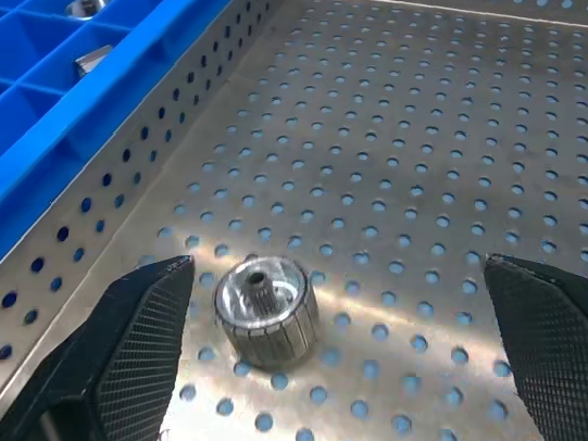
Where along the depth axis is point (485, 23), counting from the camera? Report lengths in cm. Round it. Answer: 32
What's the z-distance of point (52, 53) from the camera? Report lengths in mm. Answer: 228
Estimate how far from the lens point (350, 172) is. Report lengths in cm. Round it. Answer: 24
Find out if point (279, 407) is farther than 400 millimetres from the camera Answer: No.
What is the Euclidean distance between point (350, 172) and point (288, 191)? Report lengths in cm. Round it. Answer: 4
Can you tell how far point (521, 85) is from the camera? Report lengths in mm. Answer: 279
